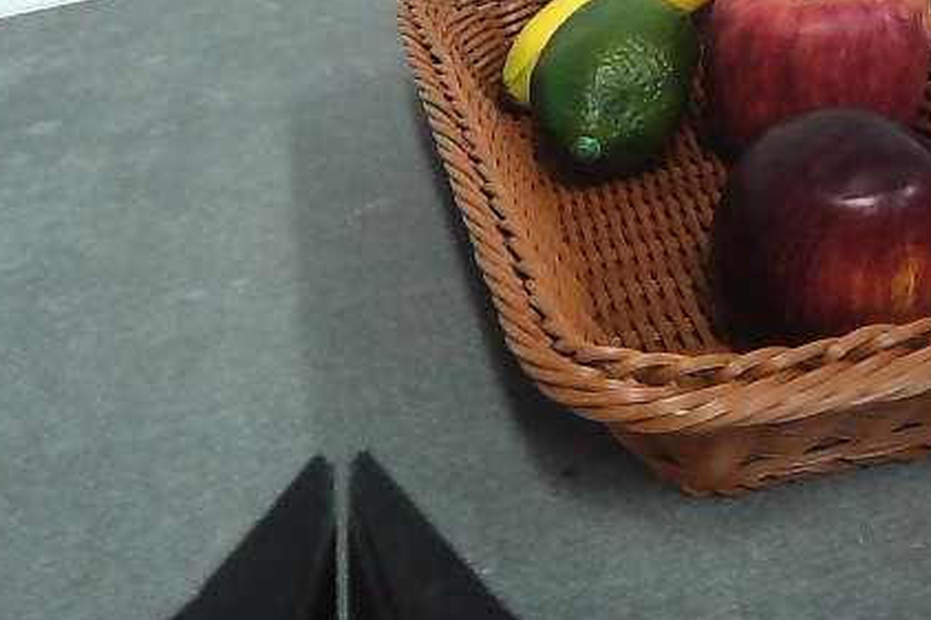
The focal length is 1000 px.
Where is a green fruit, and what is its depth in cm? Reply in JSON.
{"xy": [614, 76], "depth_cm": 34.1}
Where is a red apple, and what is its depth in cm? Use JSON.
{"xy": [824, 23], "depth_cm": 30.7}
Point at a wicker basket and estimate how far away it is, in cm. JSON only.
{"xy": [594, 265], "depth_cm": 33.0}
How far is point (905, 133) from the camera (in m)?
0.255
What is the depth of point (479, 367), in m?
0.312
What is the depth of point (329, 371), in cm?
32.5
